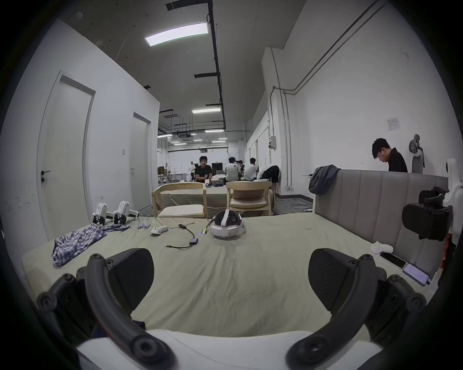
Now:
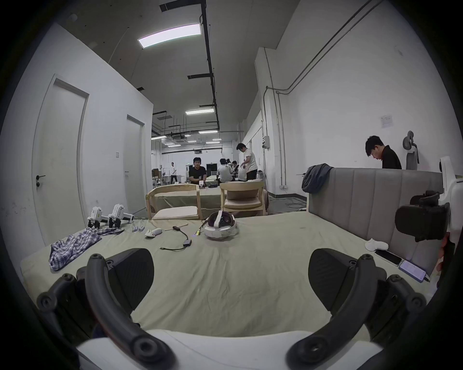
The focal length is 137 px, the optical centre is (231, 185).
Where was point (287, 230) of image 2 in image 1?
[293, 231]
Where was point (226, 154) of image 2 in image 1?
[232, 153]
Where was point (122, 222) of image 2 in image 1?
[128, 218]
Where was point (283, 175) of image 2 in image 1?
[289, 175]
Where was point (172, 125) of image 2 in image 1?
[178, 123]
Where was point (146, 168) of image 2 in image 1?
[152, 165]
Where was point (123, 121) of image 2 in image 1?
[129, 119]
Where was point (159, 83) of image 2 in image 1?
[165, 82]
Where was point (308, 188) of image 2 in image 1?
[315, 190]
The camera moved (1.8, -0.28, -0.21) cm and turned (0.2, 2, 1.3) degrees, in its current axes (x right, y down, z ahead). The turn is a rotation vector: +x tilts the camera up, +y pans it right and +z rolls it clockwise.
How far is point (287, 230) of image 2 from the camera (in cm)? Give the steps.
Same point in image 1: (293, 231)
Lens distortion: too large to triangulate
Estimated depth ≈ 76.6 cm
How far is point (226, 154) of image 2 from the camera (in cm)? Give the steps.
Same point in image 1: (232, 153)
Lens distortion: small
Corrected for the turn = (232, 153) rotated by (-0.2, -2, -1.3) degrees = (226, 154)
Shift in x = 226 - 226 = 0 px, too small to triangulate
Estimated depth ≈ 725.6 cm
